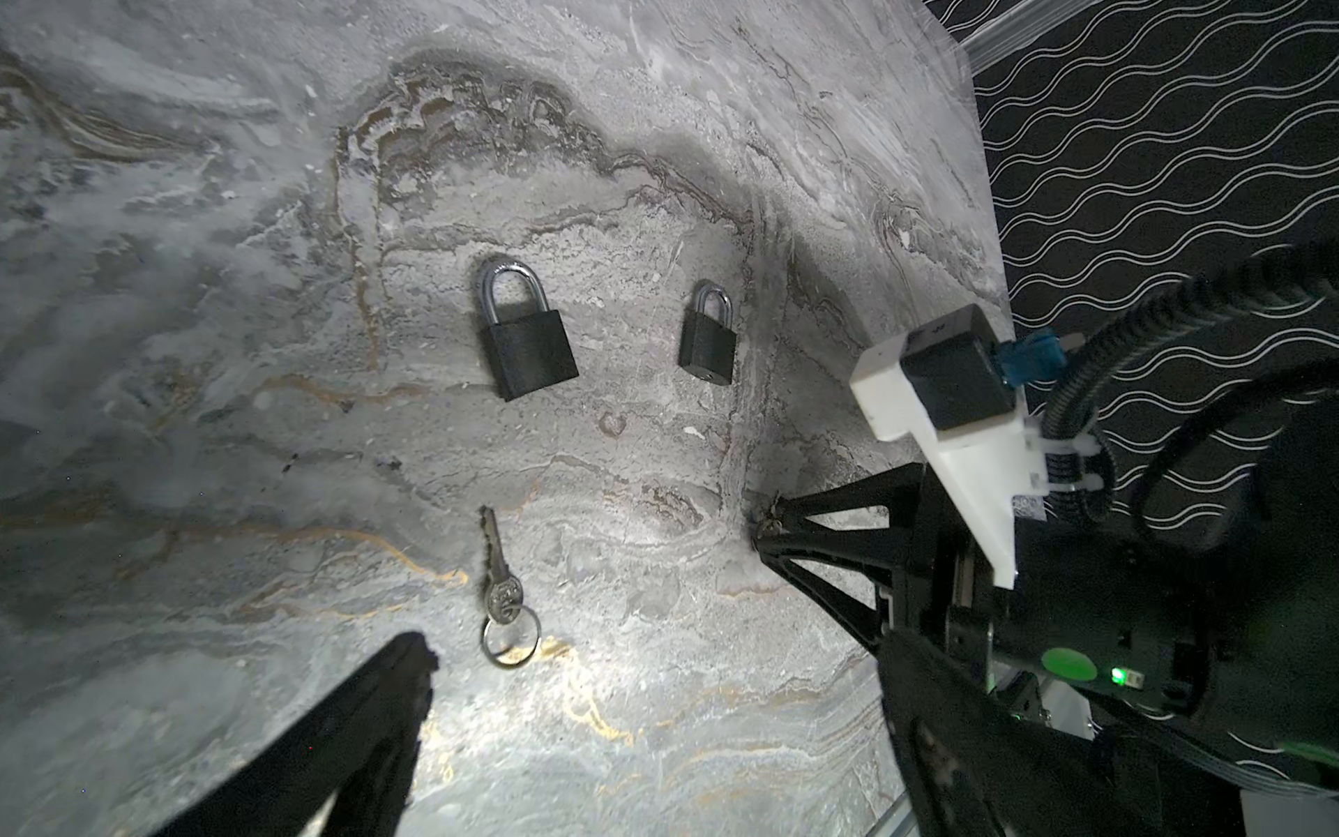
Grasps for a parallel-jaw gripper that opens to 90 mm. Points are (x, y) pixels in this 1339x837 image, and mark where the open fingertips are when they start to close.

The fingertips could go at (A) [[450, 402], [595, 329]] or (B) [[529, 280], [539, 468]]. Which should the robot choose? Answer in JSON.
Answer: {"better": "A", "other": "finger_hits_object"}

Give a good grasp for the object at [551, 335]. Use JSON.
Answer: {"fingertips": [[453, 346], [573, 314]]}

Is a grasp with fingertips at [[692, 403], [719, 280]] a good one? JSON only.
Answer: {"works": false, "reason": "slips"}

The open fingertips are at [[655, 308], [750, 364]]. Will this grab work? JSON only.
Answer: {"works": true}

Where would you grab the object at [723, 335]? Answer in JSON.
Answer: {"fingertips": [[671, 309], [740, 348]]}

